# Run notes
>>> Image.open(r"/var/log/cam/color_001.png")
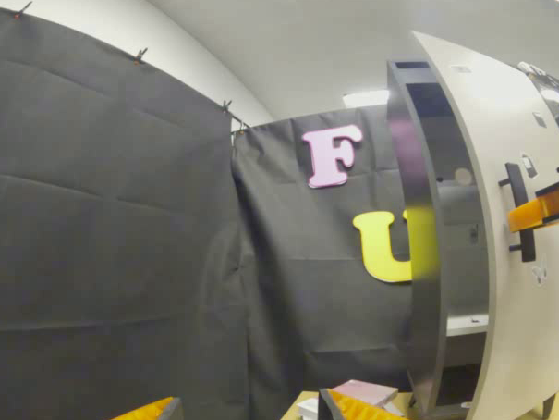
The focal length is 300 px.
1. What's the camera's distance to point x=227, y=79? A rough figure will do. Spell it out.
Nine feet.
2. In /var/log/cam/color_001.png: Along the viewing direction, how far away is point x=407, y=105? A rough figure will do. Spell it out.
Two feet.
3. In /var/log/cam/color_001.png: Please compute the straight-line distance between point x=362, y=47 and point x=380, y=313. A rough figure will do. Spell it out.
Nine feet.
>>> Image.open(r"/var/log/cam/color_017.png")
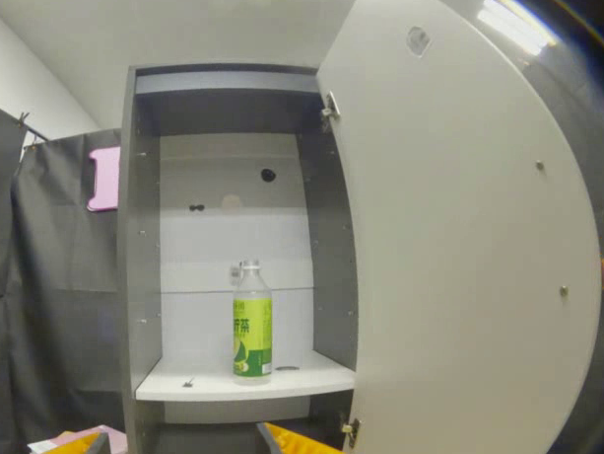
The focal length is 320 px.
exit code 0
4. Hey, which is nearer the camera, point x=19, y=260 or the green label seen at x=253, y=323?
The green label seen at x=253, y=323.
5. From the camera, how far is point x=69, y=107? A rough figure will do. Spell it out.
Seven feet.
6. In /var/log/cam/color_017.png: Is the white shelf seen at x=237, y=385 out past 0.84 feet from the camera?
Yep.
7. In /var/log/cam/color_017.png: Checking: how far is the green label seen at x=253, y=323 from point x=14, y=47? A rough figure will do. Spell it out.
Nine feet.
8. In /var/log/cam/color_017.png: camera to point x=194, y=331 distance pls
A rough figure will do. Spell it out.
Two feet.
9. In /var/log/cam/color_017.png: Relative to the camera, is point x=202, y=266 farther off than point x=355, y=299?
Yep.
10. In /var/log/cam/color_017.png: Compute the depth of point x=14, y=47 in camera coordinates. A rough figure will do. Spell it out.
Four feet.
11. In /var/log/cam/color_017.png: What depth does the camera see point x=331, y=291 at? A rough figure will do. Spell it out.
Two feet.
